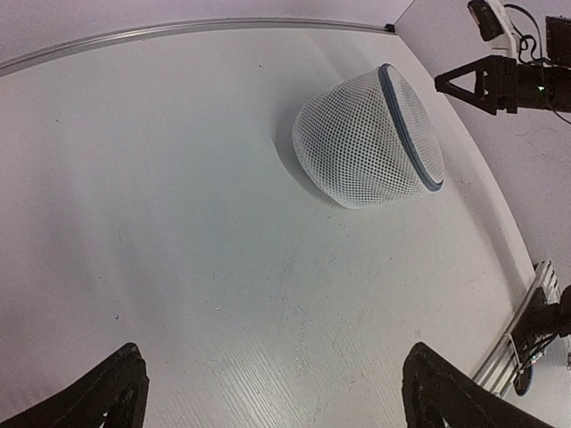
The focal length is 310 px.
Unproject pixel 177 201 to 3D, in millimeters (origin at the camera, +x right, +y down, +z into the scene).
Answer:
(-109, -9, 320)

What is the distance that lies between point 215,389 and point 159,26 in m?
0.53

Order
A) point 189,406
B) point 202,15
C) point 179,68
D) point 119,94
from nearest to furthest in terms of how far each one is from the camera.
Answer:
point 189,406 < point 119,94 < point 179,68 < point 202,15

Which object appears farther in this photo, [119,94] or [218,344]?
[119,94]

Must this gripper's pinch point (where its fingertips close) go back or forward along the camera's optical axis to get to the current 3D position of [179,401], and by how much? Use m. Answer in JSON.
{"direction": "forward", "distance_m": 0.151}

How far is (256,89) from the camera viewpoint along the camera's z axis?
41.9cm

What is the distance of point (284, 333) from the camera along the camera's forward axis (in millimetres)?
307

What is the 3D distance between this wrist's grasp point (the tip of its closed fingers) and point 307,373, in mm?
242

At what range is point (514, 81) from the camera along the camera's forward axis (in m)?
0.25

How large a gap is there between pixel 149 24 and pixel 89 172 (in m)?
0.30

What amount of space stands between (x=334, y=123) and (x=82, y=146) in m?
0.29

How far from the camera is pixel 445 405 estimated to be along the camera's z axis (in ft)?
0.21

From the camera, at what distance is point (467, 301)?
418 millimetres

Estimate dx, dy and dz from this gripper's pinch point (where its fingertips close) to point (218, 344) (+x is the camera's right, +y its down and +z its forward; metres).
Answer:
(-0.059, 0.082, 0.186)

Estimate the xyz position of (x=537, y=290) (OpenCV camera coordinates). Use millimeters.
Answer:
(580, 181, 493)

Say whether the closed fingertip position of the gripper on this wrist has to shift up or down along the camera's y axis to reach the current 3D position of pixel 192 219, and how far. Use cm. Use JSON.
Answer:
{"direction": "up", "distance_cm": 4.1}

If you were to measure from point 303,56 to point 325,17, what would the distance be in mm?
206

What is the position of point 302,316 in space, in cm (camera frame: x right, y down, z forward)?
(2.6, 11.8, 32.0)

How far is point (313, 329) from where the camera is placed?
0.32 meters

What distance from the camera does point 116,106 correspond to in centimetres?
33.3

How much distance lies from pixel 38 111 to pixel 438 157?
512 millimetres

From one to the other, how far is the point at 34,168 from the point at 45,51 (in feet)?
0.75

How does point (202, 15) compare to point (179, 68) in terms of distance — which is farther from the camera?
point (202, 15)

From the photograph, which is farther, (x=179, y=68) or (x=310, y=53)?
(x=310, y=53)

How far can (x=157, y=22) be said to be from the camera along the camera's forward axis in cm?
42.3

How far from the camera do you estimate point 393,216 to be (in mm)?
421

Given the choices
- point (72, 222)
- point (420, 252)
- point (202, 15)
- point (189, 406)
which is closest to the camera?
point (189, 406)
